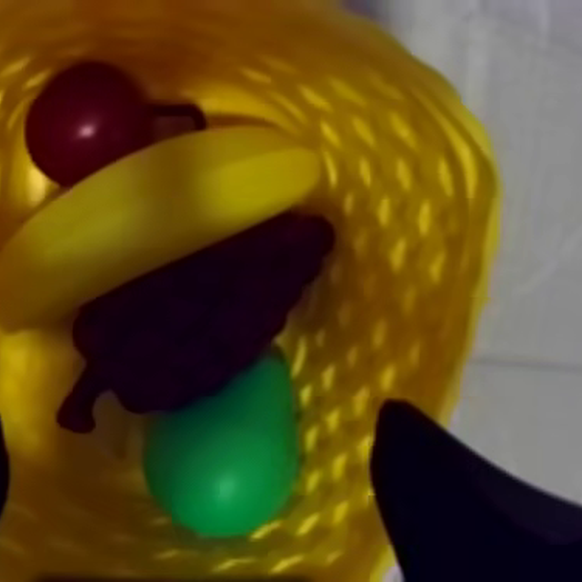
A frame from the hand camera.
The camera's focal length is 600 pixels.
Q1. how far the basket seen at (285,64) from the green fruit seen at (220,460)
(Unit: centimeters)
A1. 14.3

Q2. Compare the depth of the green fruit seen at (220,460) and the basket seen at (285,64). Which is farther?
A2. green fruit

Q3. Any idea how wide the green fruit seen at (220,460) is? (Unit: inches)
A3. 2.5

